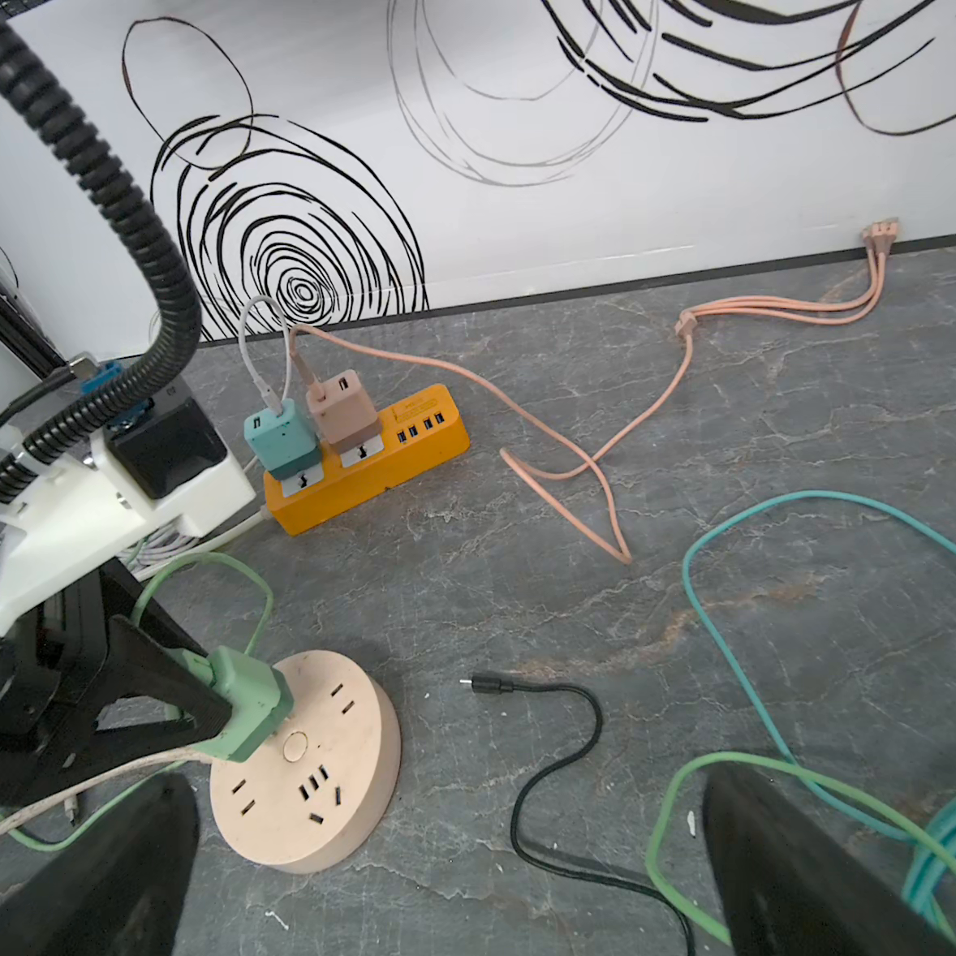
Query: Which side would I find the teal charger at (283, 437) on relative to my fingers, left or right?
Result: Left
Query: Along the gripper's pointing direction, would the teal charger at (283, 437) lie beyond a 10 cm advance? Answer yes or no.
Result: Yes
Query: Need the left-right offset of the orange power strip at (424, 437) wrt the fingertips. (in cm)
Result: 1.2 cm left
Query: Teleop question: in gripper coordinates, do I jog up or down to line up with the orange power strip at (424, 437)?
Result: Down
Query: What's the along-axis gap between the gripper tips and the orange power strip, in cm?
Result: 31.2 cm
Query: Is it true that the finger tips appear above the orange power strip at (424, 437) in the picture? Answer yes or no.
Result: No
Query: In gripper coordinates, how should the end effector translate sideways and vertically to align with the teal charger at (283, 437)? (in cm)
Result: 11.3 cm left, then 6.2 cm down
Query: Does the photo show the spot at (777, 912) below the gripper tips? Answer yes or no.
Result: Yes
